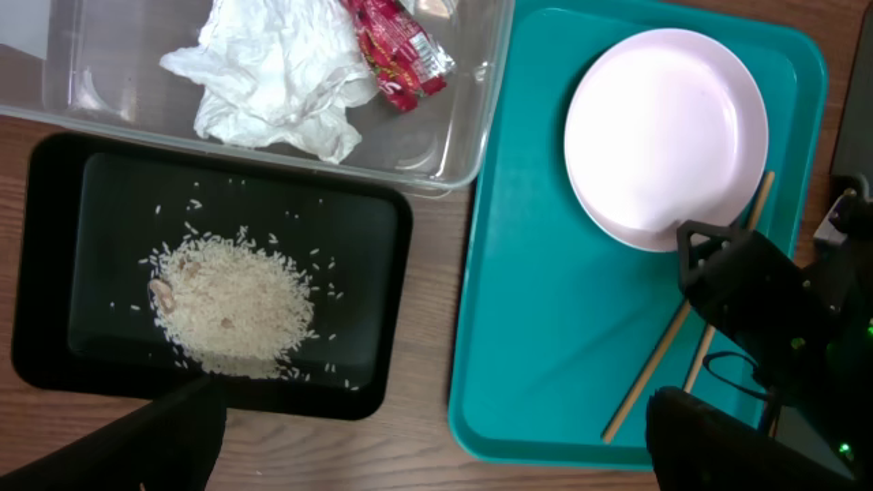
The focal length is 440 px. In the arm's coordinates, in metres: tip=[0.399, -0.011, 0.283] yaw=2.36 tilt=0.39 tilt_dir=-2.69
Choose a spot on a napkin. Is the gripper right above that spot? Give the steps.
Napkin: pixel (278, 75)
Going straight down, the gripper lands at: (391, 257)
Error right in the image ~ -0.086 m
Error up in the image ~ 0.140 m
Image right, in the arm's axes = (cos(yaw), sin(yaw)) = (cos(2.36), sin(2.36)) = (-0.710, 0.704)
Image up, in the arm's axes = (-sin(yaw), cos(yaw)) = (-0.704, -0.710)
Move = error right * image right + error up * image up = -0.086 * (-0.710, 0.704) + 0.140 * (-0.704, -0.710) = (-0.038, -0.160) m
Target = tip + move = (0.399, -0.011) + (-0.038, -0.160) = (0.361, -0.171) m
Length of the move = sqrt((-0.038)**2 + (-0.160)**2) = 0.164 m
Lined up (within 0.02 m)? 0.164 >= 0.02, so no
